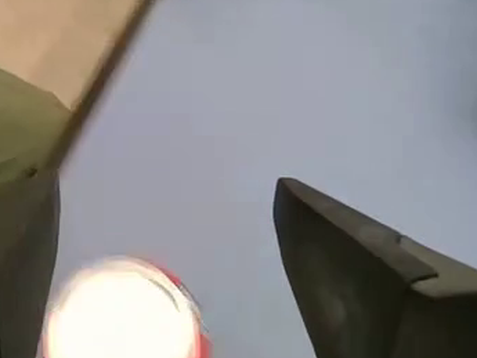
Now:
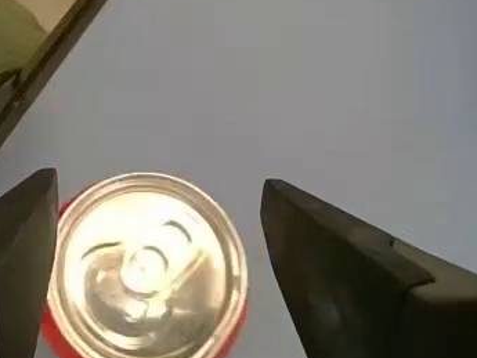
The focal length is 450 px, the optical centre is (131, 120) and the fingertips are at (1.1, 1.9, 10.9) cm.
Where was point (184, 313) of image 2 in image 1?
out of view
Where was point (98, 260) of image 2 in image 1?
[86, 343]
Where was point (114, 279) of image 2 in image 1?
[98, 356]
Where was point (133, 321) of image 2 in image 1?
out of view
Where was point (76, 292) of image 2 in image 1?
out of view
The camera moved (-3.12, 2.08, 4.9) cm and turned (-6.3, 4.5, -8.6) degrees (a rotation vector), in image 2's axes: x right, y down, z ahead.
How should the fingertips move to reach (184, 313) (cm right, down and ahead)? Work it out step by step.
In image 1: out of view, so can't triangulate
Estimated depth ≈ 11.9 cm
Right of the camera = (x − centre x) × depth / focal length = (184 − 131) × 11.9 / 450 = 1.4 cm
Down from the camera = (y − centre y) × depth / focal length = (313 − 120) × 11.9 / 450 = 5.1 cm
From the fingertips = (right, down, depth) − fingertips = (1.4, 5.1, 11.9) − (1.1, 1.9, 10.9) = (0.3, 3.2, 1.0) cm
Between the fingers? no
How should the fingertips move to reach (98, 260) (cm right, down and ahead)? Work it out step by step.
In image 1: (86, 343)
Lens distortion: small
Corrected for the turn = (86, 343) rotated by (6.3, -4.5, 8.6) degrees = (25, 276)
Disparity in x = 25 − 98 = -73 px
Pixels from centre = 25 − 131 = -106 px
Depth = (focal length × move right − pixels from centre × move ahead) / disparity = (450 × (-3.12) − (-106) × 4.9) / (-73) = (-1404 − (-519.4)) / (-73) = -884.6 / (-73) = 12.1 cm
Right of the camera = (x − centre x) × depth / focal length = (98 − 131) × 12.1 / 450 = -0.9 cm
Down from the camera = (y − centre y) × depth / focal length = (260 − 120) × 12.1 / 450 = 3.8 cm
From the fingertips = (right, down, depth) − fingertips = (-0.9, 3.8, 12.1) − (1.1, 1.9, 10.9) = (-2.0, 1.9, 1.2) cm
Between the fingers? no
